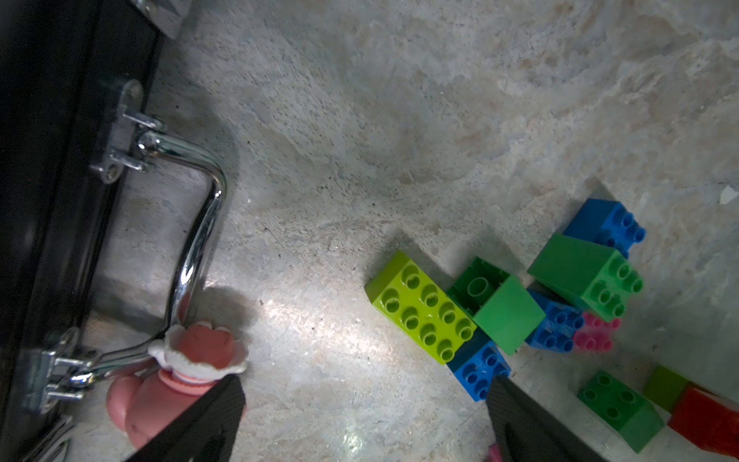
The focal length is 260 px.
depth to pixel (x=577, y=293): 14.7 centimeters
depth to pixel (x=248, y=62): 12.1 centimeters
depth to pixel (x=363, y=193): 14.5 centimeters
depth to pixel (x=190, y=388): 11.9 centimeters
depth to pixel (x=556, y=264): 16.6 centimeters
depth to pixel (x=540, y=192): 17.0 centimeters
